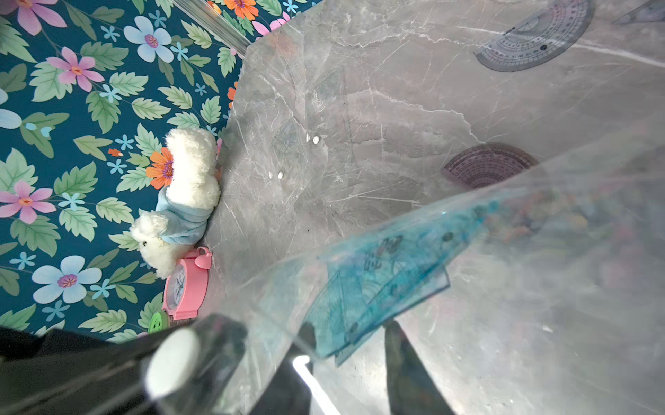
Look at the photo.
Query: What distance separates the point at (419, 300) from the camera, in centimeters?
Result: 24.0 centimeters
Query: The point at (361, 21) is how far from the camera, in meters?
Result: 0.391 meters
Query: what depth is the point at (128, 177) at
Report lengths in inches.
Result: 20.6 inches
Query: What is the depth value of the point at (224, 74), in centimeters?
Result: 66.7 centimeters
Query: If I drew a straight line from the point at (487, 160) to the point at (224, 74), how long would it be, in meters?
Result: 0.720 meters
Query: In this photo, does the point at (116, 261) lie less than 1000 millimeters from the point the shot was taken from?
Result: yes
